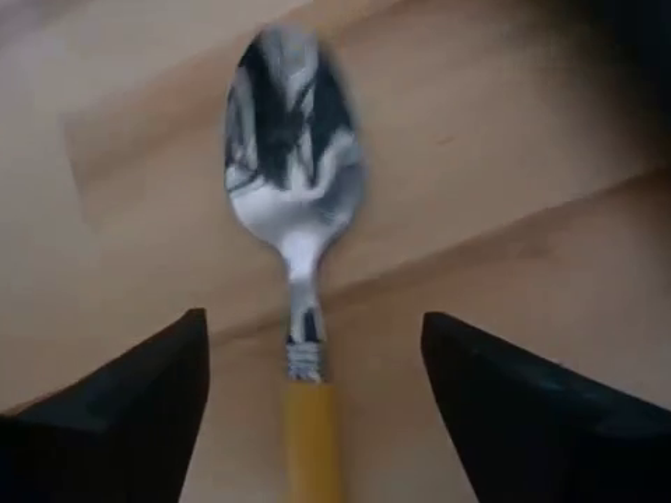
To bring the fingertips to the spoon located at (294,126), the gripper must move 0.7 centimetres to the left, 4.6 centimetres up and 4.3 centimetres forward.
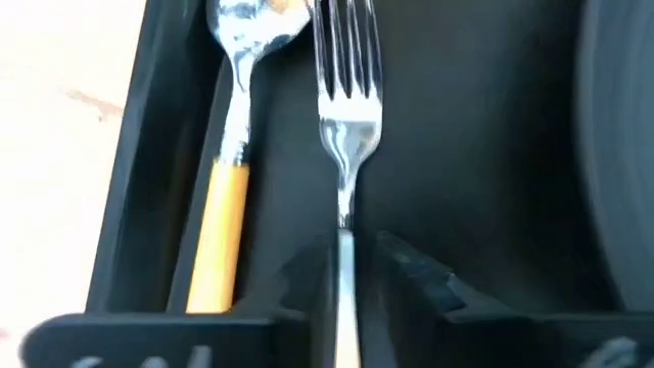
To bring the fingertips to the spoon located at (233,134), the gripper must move 4.4 centimetres to the left, 3.1 centimetres up and 2.4 centimetres forward.
